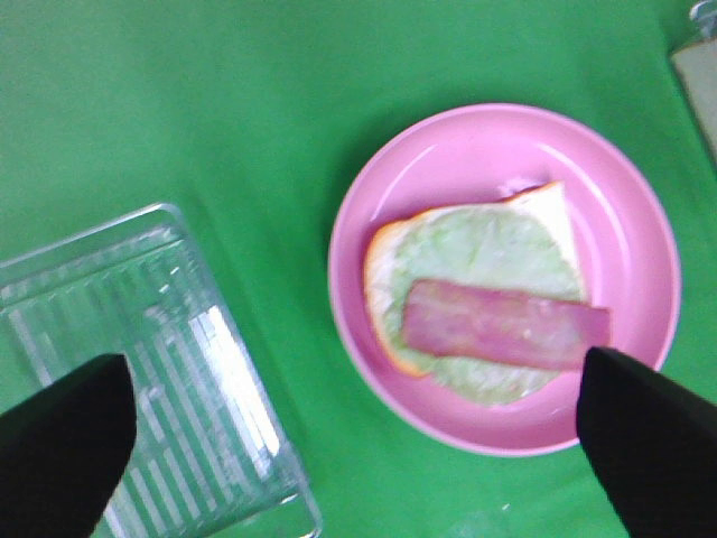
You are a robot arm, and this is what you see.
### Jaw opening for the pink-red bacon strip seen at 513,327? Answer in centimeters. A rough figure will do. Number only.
4

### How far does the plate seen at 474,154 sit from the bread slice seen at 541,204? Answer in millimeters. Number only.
52

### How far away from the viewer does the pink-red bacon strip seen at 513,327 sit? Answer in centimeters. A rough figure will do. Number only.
33

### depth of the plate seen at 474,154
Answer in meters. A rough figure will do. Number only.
0.35

